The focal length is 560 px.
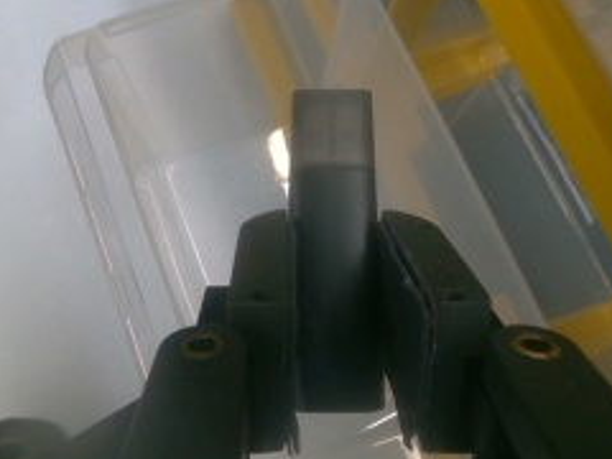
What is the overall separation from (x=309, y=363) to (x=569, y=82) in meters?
0.07

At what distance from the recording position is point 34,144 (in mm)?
316

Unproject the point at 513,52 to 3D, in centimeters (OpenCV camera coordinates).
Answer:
(4.4, -3.8, 12.0)

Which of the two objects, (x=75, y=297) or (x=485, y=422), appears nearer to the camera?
(x=485, y=422)

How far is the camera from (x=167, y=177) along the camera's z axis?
31.8 cm

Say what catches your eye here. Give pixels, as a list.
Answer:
- small dark grey block (332, 159)
- open drawer (131, 95)

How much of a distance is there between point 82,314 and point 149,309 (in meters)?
0.04

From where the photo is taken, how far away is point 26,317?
0.29 m

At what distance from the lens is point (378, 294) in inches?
3.91

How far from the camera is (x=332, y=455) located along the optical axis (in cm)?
28.7

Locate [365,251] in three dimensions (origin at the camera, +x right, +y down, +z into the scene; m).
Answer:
(0.011, 0.004, 0.100)

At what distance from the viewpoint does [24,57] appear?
0.33 metres

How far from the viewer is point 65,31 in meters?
0.34

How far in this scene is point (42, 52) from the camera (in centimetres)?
33.2

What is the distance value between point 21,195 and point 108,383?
0.12m

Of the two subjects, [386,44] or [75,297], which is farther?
[75,297]

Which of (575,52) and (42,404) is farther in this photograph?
(42,404)

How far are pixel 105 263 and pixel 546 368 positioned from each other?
27.3cm
